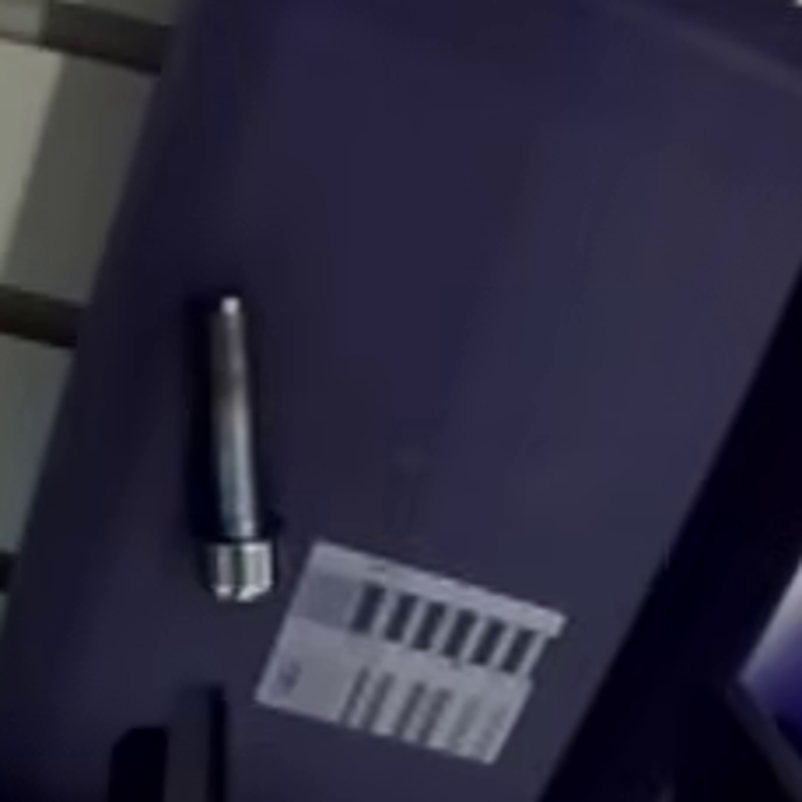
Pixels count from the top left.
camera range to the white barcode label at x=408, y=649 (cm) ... 24.9
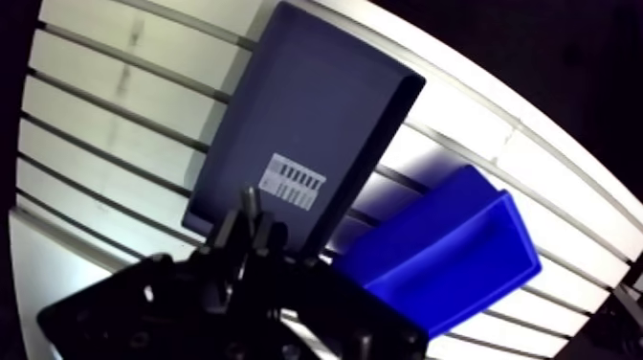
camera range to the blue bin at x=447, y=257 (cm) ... 36.3
